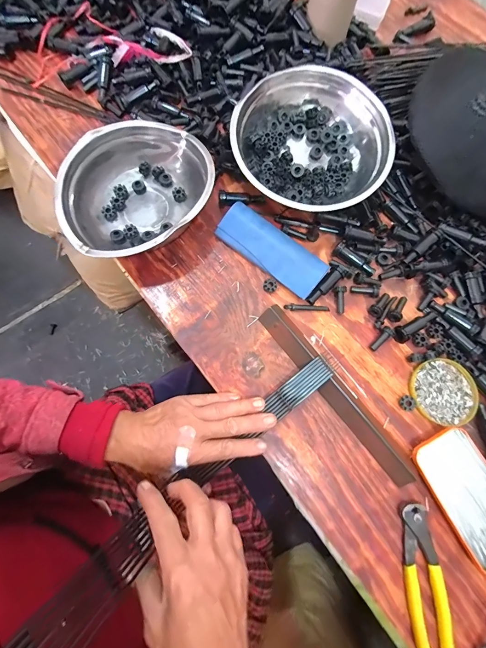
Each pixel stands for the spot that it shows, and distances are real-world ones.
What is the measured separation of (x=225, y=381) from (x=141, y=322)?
0.846 metres

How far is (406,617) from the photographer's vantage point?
0.364m

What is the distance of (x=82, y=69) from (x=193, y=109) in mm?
200

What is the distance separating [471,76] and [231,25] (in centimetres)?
38.8

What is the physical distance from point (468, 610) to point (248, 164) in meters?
0.606

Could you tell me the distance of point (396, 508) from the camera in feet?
1.284

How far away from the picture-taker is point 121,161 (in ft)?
1.483

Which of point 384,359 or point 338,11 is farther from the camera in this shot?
point 338,11

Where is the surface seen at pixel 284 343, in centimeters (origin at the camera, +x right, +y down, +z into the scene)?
(5.6, 2.5, 42.8)

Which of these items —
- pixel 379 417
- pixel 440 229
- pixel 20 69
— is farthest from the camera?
pixel 20 69

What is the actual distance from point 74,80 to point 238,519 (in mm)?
774

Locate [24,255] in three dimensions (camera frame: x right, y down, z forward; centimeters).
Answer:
(-83.0, -26.3, 120.0)

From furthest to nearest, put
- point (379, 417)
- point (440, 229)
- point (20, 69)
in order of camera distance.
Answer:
point (20, 69)
point (440, 229)
point (379, 417)

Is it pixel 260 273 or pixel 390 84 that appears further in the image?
pixel 390 84

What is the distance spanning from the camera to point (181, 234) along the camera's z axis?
459 mm

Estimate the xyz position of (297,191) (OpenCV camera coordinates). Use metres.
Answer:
(0.078, -0.190, 0.449)

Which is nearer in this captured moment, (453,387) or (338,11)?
(453,387)

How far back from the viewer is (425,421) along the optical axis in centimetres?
41.7

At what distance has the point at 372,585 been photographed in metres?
0.376

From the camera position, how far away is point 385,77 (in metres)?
0.546

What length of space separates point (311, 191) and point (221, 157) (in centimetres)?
13.8

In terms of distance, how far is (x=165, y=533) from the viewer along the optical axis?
0.286 meters

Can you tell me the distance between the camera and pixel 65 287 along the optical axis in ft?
3.949
